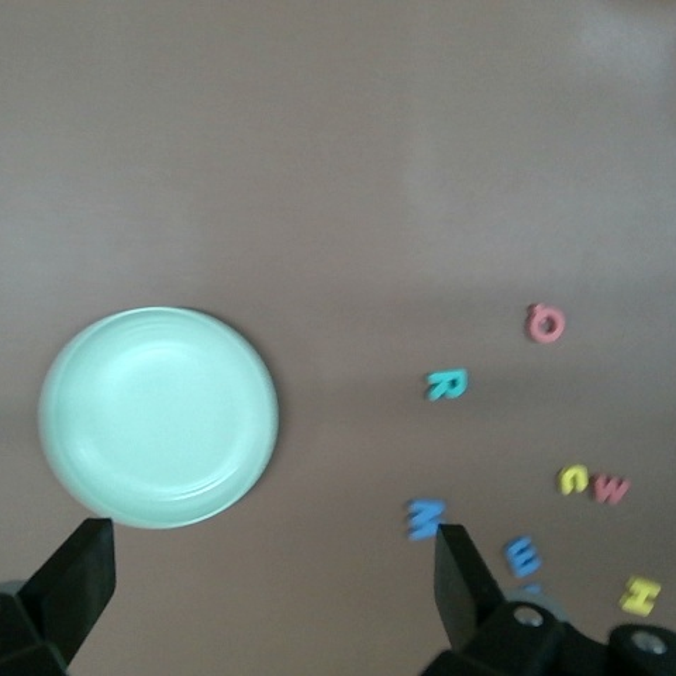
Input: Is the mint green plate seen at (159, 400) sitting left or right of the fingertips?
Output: Pretty sure it's left.
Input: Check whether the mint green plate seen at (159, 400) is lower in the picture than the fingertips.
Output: No.
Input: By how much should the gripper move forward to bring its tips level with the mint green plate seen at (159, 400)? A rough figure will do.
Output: 33 cm more.
